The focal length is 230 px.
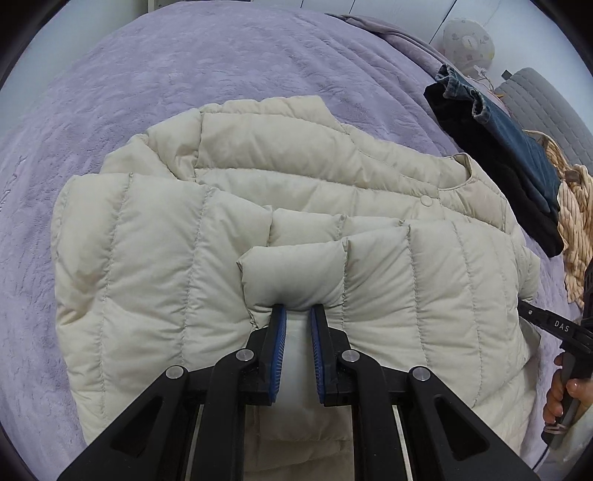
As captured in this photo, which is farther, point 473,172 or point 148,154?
point 473,172

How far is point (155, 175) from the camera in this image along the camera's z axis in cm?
10.5

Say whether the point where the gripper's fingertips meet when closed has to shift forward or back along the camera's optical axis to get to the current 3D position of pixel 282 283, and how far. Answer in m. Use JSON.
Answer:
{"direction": "back", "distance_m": 0.032}

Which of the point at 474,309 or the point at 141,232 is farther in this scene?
the point at 474,309

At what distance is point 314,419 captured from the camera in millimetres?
84

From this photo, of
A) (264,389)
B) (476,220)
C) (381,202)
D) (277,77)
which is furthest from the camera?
(277,77)

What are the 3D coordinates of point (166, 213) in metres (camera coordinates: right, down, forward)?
(-0.060, -0.018, 0.090)

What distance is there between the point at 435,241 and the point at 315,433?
12.4cm

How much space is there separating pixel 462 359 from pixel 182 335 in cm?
15.1

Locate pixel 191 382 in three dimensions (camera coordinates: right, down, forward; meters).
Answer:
(-0.037, 0.045, 0.064)

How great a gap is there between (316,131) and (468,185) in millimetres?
166

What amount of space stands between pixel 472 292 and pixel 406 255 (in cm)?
5.7

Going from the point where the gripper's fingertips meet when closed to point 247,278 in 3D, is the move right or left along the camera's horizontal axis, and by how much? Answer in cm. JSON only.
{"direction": "left", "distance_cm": 2.2}

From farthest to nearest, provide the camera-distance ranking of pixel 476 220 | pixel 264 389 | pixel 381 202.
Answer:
pixel 476 220, pixel 381 202, pixel 264 389

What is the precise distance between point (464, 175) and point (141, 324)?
0.957ft

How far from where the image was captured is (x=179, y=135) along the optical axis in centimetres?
11.6

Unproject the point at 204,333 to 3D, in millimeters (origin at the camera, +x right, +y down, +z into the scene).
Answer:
(-40, 34, 87)

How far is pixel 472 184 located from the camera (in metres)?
0.18

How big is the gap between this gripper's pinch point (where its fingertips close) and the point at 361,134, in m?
0.14

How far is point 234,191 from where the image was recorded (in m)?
0.12

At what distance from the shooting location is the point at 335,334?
0.293ft

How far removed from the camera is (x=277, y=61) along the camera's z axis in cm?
25.5

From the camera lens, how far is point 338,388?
65mm

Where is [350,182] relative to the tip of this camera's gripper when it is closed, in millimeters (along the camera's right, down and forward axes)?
(34, -80, 10)

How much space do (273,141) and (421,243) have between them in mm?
106

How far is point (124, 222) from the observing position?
84 millimetres

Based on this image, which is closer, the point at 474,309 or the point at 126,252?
the point at 126,252
